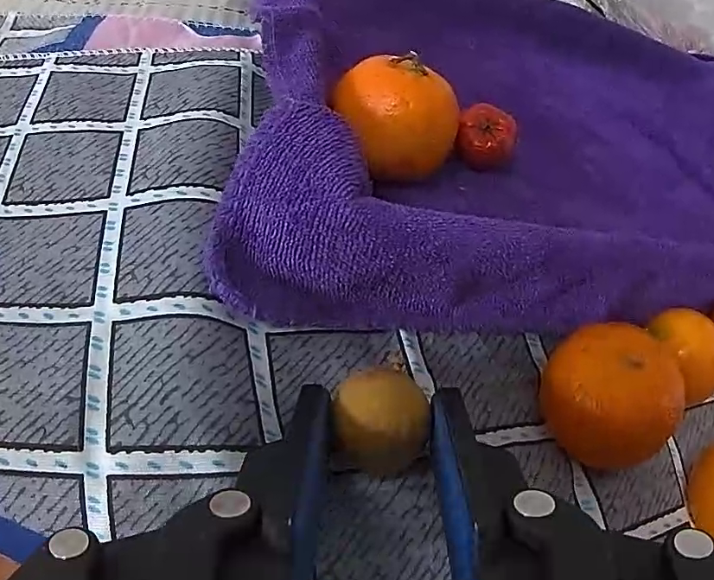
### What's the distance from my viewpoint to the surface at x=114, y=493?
About 9.9 cm.

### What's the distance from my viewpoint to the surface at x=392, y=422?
About 11.1 cm.

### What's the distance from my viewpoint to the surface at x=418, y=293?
About 13.4 cm.

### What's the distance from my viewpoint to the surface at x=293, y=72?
About 14.9 cm.

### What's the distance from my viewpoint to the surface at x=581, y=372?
About 12.3 cm.

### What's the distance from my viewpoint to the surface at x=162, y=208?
About 14.4 cm.

